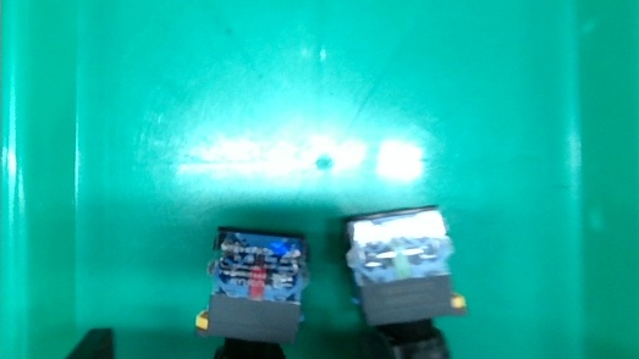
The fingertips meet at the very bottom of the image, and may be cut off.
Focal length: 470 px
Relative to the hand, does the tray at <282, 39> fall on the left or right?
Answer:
From what I can see, right.
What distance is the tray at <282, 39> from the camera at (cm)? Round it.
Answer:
I'd say 20 cm.
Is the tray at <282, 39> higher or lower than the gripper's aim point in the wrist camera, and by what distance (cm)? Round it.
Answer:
Target offset 11 cm up.
